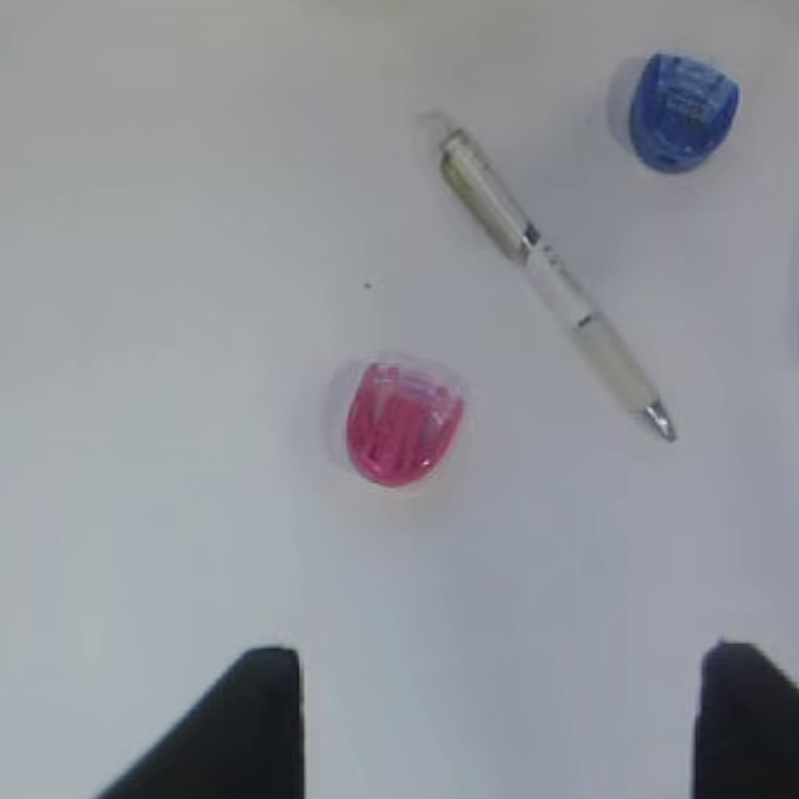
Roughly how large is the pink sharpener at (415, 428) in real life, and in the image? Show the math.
Actual span ≈ 4.0 cm
Endpoints: (346, 408), (455, 441)
Apparent span = √((455 - 346)² + (441 - 408)²) = 114 px
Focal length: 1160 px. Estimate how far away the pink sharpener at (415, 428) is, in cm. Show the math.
Distance from the camera = focal length × actual span / apparent span = 1160 × 4.0 / 114 = 40.7 cm
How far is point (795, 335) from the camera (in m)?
0.44
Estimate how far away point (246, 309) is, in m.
0.41
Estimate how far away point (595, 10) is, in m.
0.45
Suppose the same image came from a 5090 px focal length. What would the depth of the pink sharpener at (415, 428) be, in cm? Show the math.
Distance from the camera = focal length × actual span / apparent span = 5090 × 4.0 / 114 = 178.6 cm
